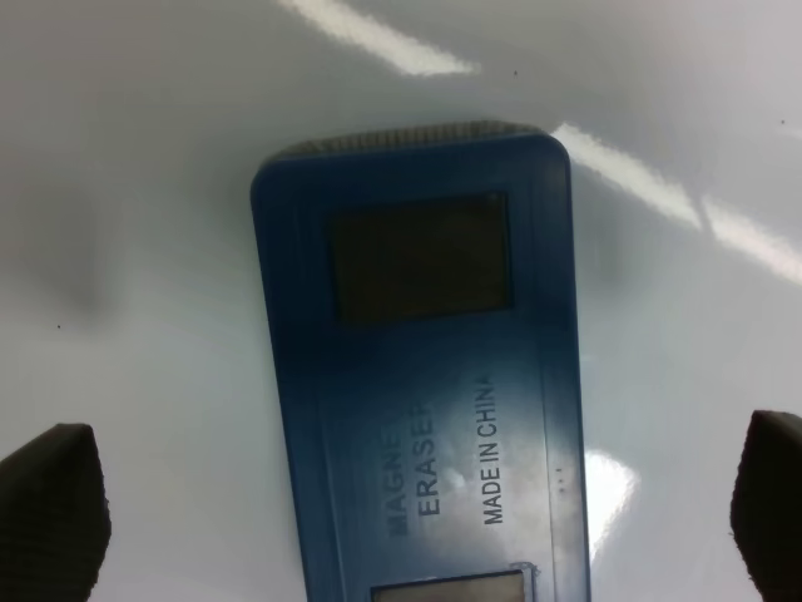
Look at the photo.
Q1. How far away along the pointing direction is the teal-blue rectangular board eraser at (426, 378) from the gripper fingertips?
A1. Approx. 1.5 cm.

